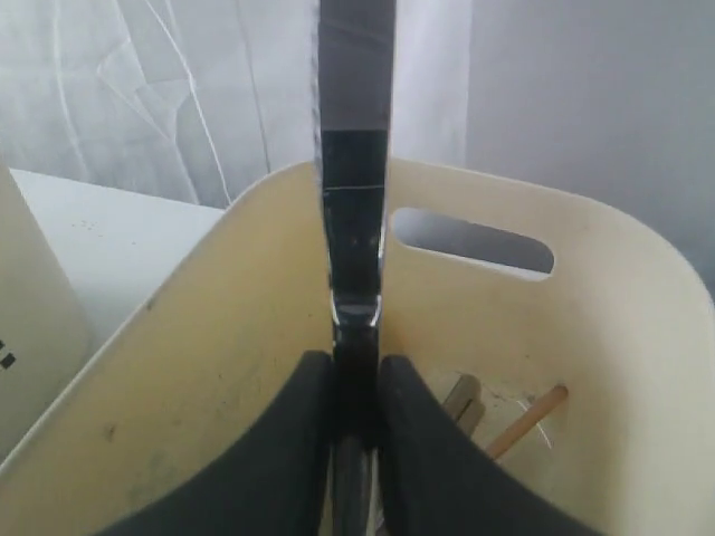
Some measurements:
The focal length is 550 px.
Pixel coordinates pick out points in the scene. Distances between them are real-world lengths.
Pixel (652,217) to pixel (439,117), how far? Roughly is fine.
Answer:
16 centimeters.
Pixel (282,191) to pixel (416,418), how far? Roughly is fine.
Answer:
16 centimeters.
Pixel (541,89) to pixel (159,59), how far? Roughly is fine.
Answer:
28 centimeters.
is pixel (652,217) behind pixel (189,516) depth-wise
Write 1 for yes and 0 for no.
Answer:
1
